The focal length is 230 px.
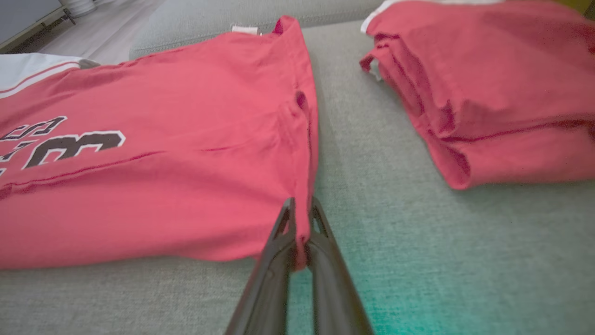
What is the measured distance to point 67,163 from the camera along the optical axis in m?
0.14

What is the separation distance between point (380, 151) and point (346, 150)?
20mm

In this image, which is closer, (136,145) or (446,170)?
(446,170)

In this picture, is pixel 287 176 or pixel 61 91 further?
pixel 61 91

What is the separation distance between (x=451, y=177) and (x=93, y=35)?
8.511ft

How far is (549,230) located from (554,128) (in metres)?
0.05

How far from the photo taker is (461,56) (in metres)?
0.12

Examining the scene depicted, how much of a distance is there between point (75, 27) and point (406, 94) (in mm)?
3137

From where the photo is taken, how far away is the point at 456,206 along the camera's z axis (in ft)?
0.36

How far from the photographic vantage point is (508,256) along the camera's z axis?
95 mm

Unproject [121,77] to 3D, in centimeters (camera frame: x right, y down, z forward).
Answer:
(-17.1, -10.5, 21.7)

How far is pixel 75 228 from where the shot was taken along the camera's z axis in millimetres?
113

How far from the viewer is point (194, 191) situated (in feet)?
0.40

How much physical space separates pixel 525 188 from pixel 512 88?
5.0 cm

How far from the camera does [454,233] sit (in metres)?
0.10

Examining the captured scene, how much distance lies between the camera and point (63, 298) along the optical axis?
10.3cm

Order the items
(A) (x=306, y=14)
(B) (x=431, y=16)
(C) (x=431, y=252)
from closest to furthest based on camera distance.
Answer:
(C) (x=431, y=252)
(B) (x=431, y=16)
(A) (x=306, y=14)

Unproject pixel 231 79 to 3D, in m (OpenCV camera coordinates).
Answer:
(-0.054, -0.086, 0.183)

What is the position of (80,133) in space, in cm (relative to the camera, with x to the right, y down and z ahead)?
(-15.9, -3.8, 16.1)

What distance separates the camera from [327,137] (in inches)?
5.63

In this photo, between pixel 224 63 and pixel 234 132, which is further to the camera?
pixel 224 63

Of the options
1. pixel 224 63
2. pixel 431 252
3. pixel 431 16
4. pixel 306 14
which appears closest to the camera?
pixel 431 252

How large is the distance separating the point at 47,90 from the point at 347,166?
0.30 metres
